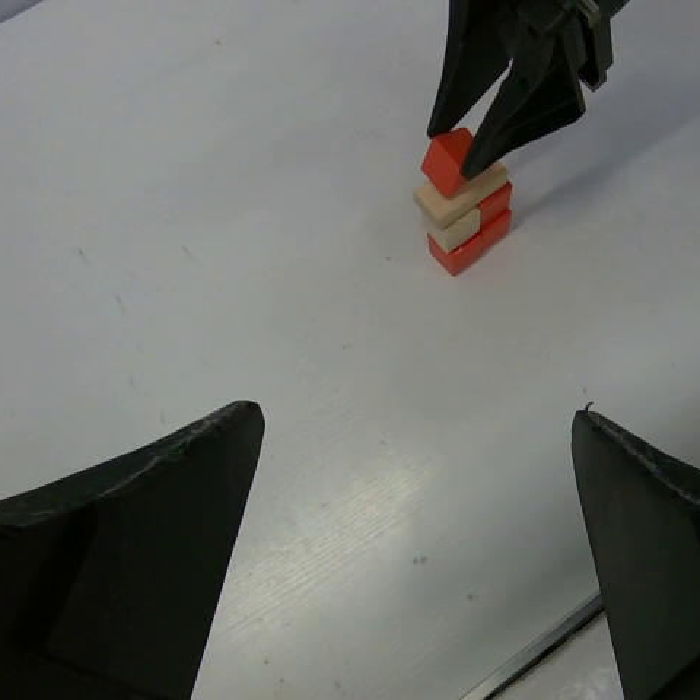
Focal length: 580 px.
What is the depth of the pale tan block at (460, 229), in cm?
41.4
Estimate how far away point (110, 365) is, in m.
0.429
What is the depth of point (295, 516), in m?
0.393
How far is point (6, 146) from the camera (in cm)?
48.9
